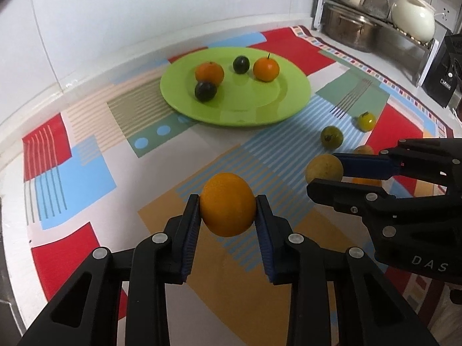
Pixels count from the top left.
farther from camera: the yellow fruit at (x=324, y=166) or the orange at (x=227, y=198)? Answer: the yellow fruit
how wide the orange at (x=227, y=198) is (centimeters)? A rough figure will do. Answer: 3 cm
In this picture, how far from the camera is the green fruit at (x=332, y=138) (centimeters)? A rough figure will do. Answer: 21 cm
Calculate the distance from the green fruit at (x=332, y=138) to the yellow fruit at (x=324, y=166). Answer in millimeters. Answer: 91 mm
